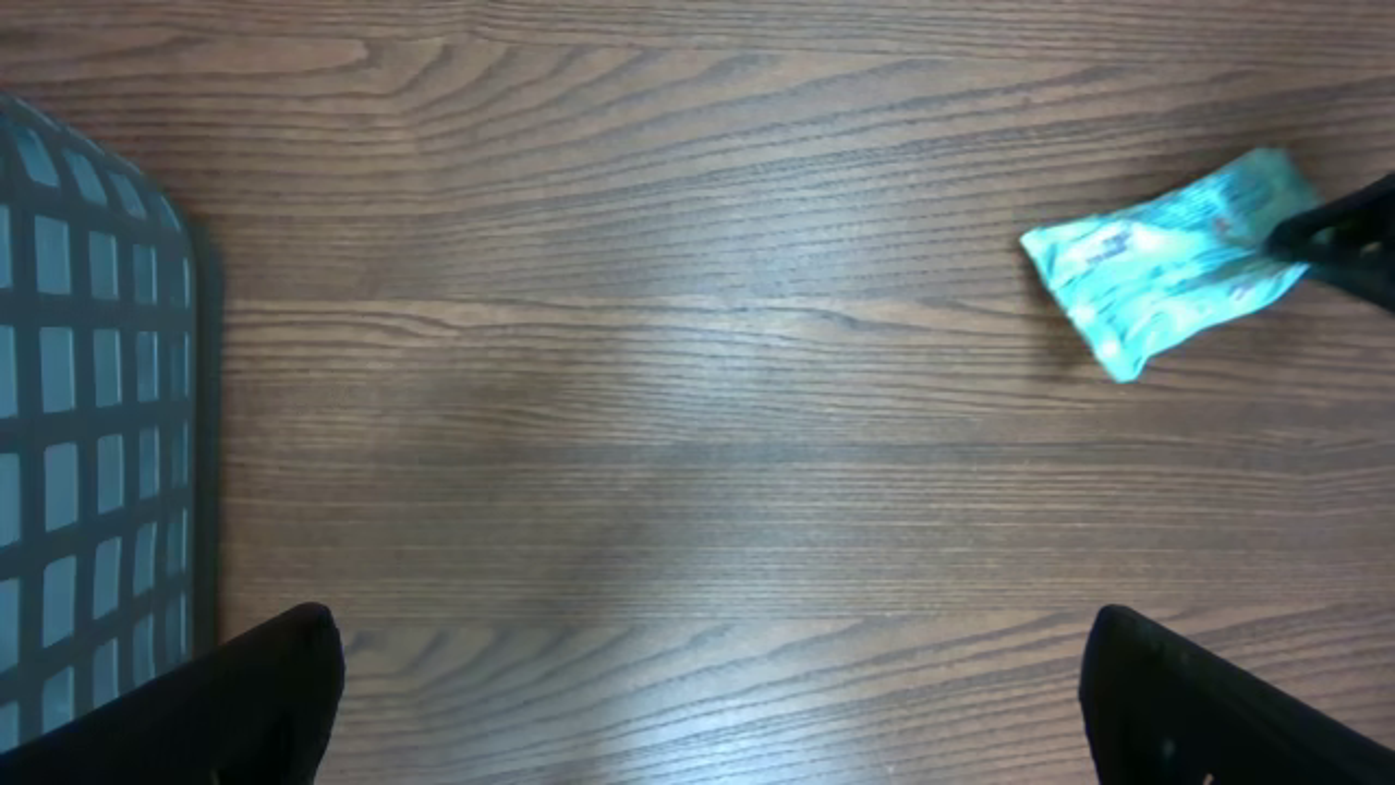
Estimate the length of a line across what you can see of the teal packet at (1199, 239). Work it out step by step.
Physical size ≈ 12.9 cm
Endpoints: (1066, 313), (1304, 181)
Apparent size = √((1304 - 1066)² + (313 - 181)²) = 272 px
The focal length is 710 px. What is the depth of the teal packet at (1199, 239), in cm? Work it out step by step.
Depth = focal length · physical size / apparent size = 710 · 12.9 / 272 = 33.7 cm
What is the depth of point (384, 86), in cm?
33.6
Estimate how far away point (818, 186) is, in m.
0.352
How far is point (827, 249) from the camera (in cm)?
35.4
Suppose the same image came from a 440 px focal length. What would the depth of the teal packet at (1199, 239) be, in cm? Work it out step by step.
Depth = focal length · physical size / apparent size = 440 · 12.9 / 272 = 20.9 cm
